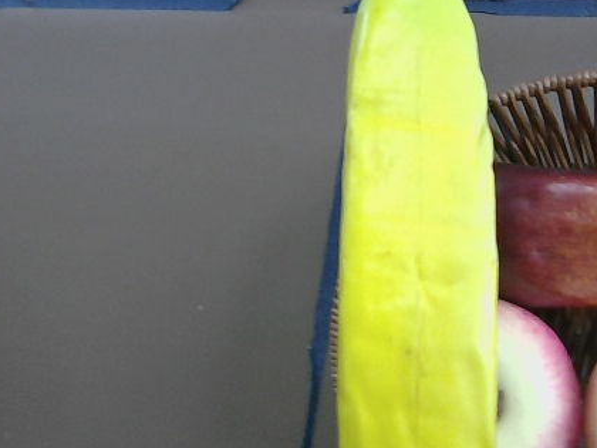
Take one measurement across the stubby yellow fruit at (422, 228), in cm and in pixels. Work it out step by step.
Physical size ≈ 2.9 cm
Edges: (343, 228), (493, 228)
Apparent size = 493 − 343 = 150 px
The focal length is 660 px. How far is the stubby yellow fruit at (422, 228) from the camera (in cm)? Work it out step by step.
Distance = focal length × physical size / apparent size = 660 × 2.9 / 150 = 12.8 cm
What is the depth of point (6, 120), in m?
0.465
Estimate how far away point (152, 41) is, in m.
0.426
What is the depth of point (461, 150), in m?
0.129
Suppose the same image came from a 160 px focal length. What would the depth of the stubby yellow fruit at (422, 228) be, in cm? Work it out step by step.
Distance = focal length × physical size / apparent size = 160 × 2.9 / 150 = 3.1 cm
